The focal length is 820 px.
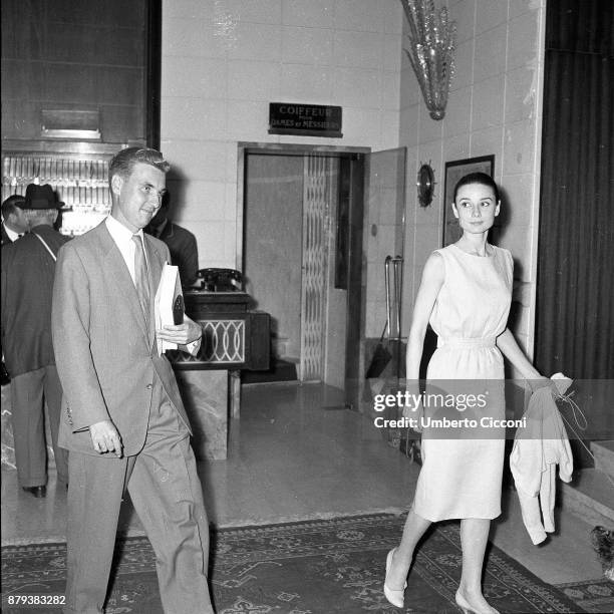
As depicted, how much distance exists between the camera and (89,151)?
6.05 meters

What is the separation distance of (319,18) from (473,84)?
1318mm

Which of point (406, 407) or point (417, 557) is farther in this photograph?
point (417, 557)

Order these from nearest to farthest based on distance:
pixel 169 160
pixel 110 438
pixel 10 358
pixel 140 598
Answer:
pixel 110 438, pixel 140 598, pixel 10 358, pixel 169 160

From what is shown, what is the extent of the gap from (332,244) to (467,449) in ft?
17.6

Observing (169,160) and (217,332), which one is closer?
(217,332)

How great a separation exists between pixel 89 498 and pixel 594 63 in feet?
11.8

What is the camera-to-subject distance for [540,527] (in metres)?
2.99

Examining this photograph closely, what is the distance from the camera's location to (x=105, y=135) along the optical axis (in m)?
6.08

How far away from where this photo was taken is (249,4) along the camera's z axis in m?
6.08

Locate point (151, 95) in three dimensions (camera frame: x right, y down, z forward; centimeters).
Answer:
(-115, -156, 605)

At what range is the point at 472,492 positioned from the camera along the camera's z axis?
2857mm

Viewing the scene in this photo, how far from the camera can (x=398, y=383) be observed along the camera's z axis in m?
5.51

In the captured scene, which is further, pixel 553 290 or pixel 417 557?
pixel 553 290

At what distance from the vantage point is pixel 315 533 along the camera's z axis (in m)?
3.81

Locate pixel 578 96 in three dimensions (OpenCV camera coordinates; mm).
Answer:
(1518, -1176, 4578)

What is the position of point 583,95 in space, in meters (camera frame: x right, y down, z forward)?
(1.55, -1.18, 4.57)

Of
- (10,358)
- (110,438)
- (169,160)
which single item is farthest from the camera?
(169,160)

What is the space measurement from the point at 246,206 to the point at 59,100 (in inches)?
86.6

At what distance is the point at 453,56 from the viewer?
18.2 feet

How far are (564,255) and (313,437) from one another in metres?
2.16

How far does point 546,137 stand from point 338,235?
10.5ft

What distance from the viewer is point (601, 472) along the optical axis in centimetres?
438
